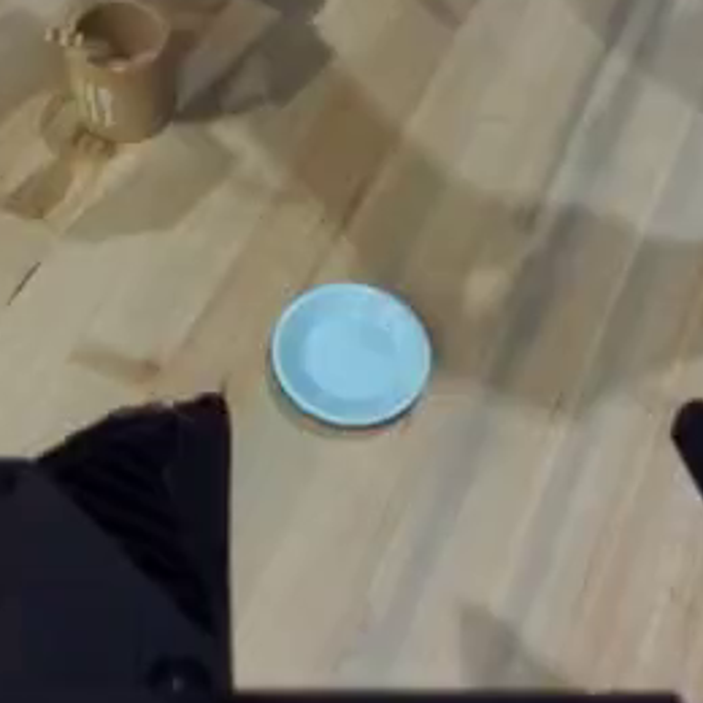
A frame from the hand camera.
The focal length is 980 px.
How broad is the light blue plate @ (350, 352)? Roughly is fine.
About 8 centimeters.
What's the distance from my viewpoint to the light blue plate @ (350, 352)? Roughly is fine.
About 50 centimeters.
